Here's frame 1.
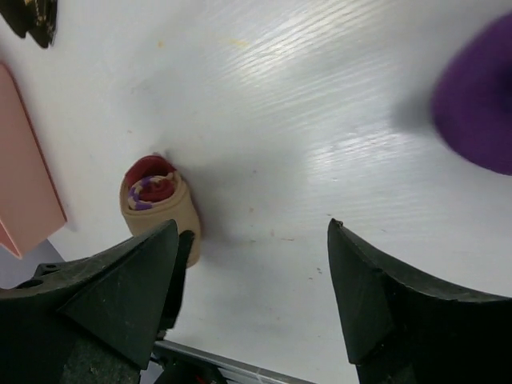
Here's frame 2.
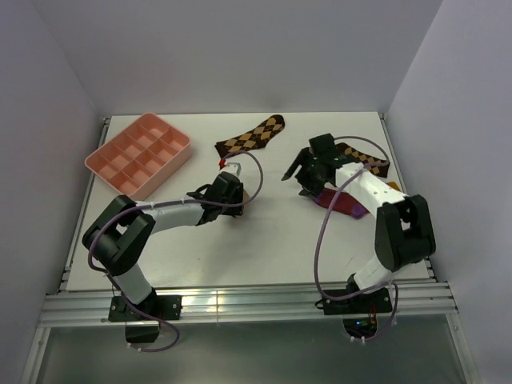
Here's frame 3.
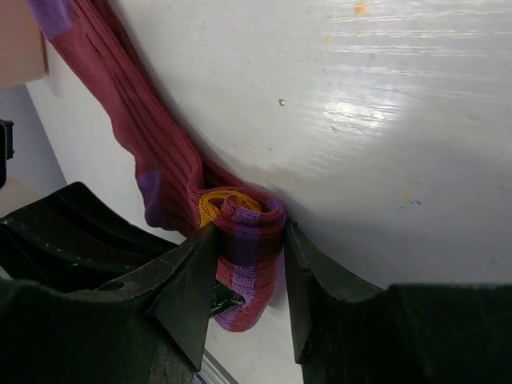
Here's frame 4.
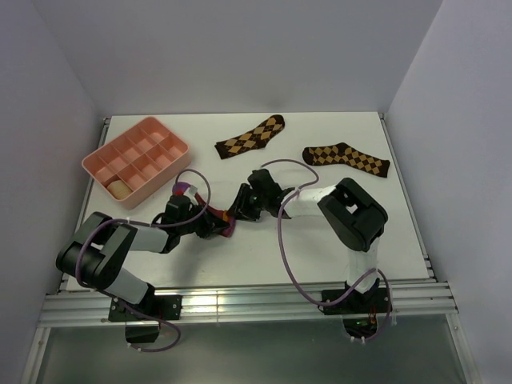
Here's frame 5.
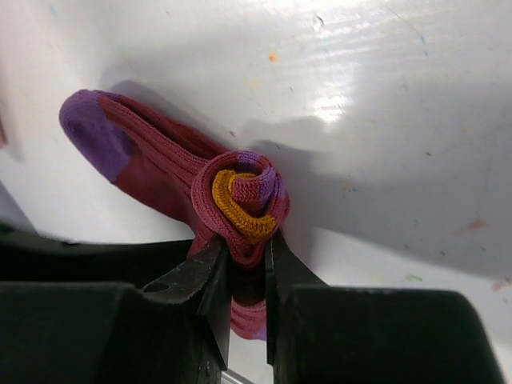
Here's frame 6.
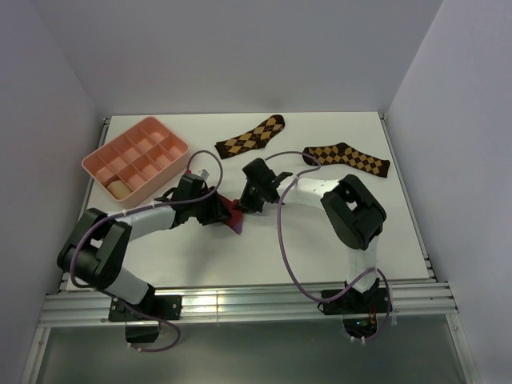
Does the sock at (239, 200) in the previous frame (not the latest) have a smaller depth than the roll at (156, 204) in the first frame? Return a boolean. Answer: True
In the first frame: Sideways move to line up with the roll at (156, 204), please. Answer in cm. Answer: left 9
